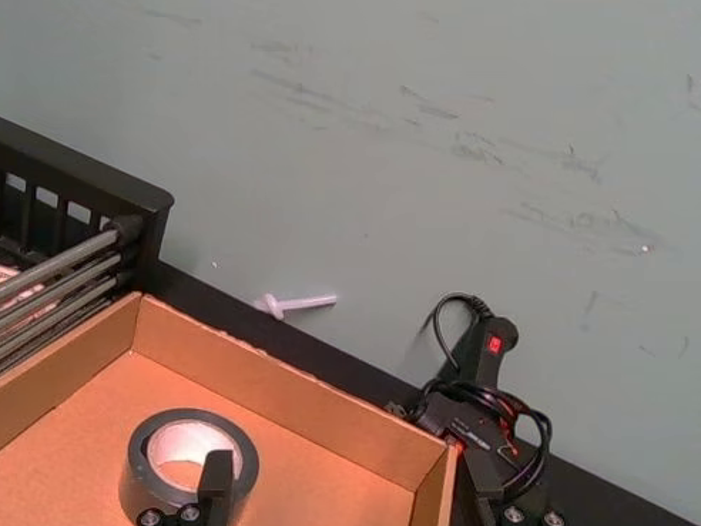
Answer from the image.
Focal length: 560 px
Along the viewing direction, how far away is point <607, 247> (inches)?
13.6

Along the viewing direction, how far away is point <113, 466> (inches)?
10.0

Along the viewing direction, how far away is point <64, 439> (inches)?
10.1

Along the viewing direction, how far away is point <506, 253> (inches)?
14.3

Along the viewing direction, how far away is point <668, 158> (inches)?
12.6

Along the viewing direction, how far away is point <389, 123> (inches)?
14.1

